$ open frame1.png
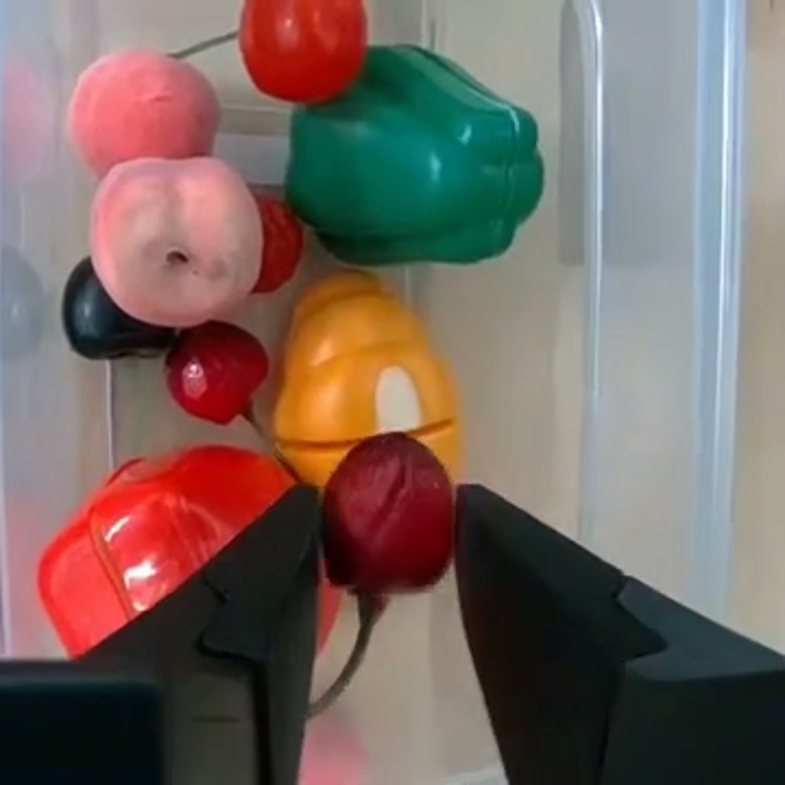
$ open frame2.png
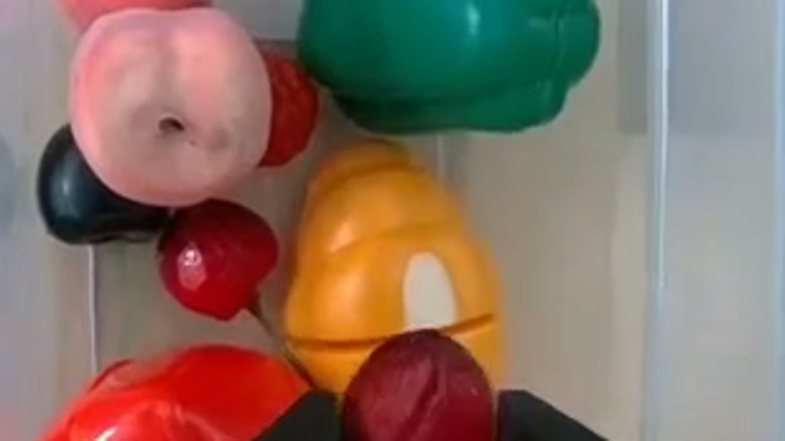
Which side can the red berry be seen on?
left
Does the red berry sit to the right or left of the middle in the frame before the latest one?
left
